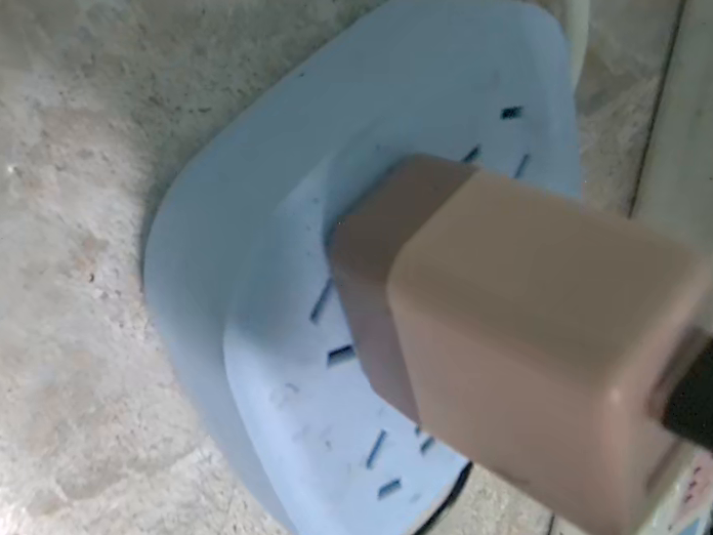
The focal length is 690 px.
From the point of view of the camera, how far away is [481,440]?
11.6 cm

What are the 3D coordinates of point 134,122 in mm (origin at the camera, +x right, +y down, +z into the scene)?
(-39, -24, 116)

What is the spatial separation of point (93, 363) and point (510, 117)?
9.4cm

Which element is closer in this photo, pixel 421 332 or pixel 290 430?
pixel 421 332

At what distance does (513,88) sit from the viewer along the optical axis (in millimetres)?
144

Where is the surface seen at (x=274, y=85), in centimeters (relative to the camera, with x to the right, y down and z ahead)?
(-1.6, -3.3, 13.2)

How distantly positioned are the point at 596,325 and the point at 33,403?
0.302ft

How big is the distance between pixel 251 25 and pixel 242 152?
2.5cm

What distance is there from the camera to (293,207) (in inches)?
4.36

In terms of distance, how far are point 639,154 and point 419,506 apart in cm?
15.4

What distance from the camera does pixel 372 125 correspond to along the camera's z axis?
118mm

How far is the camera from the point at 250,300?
11.1 centimetres

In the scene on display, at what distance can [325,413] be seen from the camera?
133 millimetres

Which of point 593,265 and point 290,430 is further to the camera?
point 290,430

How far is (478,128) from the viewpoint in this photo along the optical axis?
0.139 metres

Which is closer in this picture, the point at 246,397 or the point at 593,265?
the point at 593,265

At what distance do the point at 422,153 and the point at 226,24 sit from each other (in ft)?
0.136

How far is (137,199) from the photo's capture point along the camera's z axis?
122 mm

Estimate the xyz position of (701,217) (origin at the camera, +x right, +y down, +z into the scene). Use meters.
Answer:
(0.106, -0.017, 0.261)

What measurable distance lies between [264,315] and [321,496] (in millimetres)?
45

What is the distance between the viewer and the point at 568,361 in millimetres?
92
